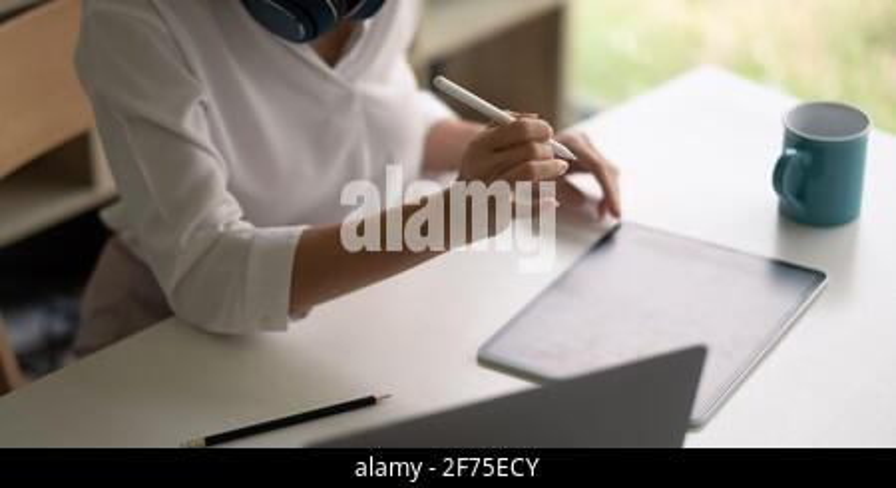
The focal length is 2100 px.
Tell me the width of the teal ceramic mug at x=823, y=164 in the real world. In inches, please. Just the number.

2.7

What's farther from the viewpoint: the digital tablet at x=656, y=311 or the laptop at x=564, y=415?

digital tablet

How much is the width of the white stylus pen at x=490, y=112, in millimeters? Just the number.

9

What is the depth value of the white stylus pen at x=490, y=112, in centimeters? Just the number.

159.9

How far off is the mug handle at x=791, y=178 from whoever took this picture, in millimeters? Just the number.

1741

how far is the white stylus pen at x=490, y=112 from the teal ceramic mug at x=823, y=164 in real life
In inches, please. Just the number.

12.1

